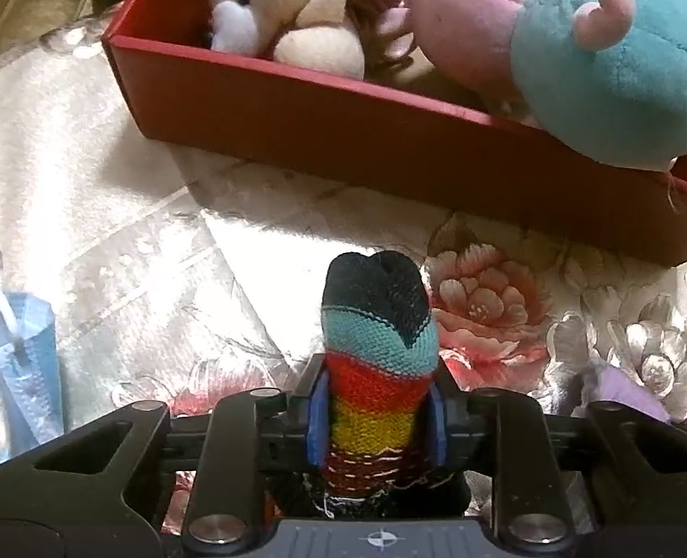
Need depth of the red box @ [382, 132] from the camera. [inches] It's about 7.9 in away.
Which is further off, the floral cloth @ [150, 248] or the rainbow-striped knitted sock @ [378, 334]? Looks like the floral cloth.
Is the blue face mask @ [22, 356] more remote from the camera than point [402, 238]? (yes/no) no
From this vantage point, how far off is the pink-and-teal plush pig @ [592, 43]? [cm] Looks like 12.9 cm.
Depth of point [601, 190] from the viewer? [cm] The camera is 19.8 cm from point [601, 190].
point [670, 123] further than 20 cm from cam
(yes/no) no
